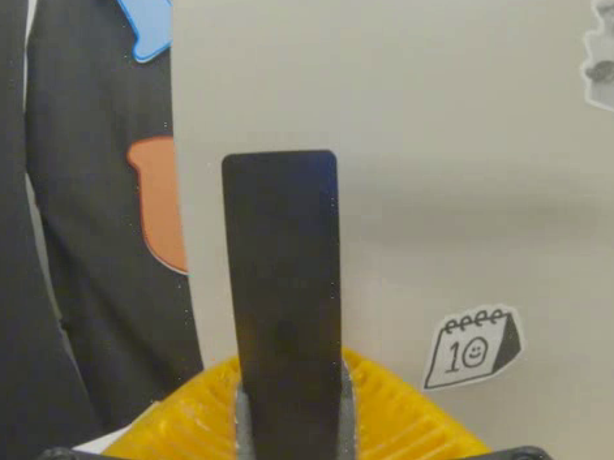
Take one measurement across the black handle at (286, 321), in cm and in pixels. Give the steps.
Actual size ≈ 3.0 cm
Opposite edges: (234, 323), (340, 319)
Size in pixels = √((340 - 234)² + (323 - 319)²) = 106 px
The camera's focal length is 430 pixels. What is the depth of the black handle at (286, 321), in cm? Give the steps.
Depth = focal length × actual size / size in pixels = 430 × 3.0 / 106 = 12.2 cm
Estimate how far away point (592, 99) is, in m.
0.130
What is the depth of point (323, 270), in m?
0.116
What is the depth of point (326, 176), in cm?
11.4
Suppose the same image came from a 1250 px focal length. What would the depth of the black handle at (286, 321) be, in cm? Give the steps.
Depth = focal length × actual size / size in pixels = 1250 × 3.0 / 106 = 35.4 cm
